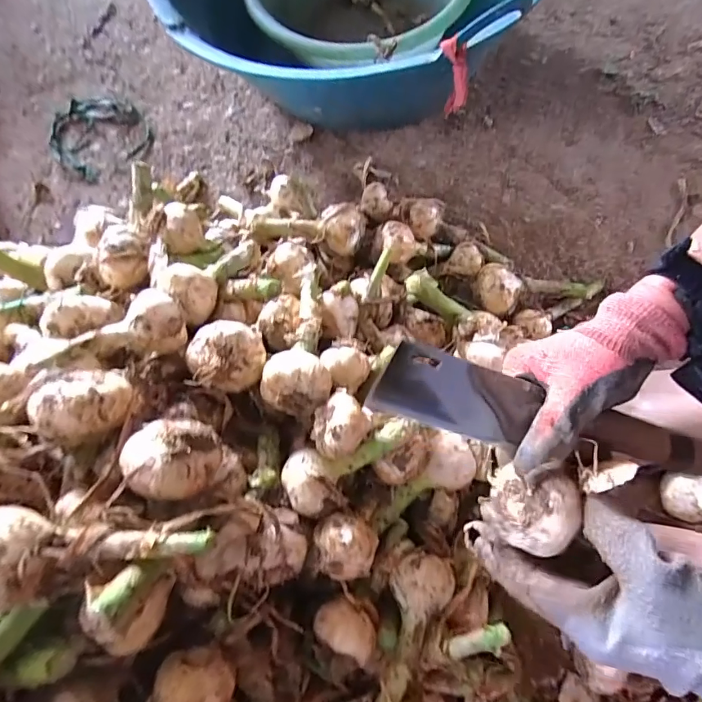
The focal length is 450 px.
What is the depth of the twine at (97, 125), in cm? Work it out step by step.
Edges: (48, 140), (154, 140)
Real size: about 15.2 cm
Size in pixels = 154 - 48 = 106 px
Distance = focal length * real size / size in pixels = 450 * 15.2 / 106 = 64.5 cm
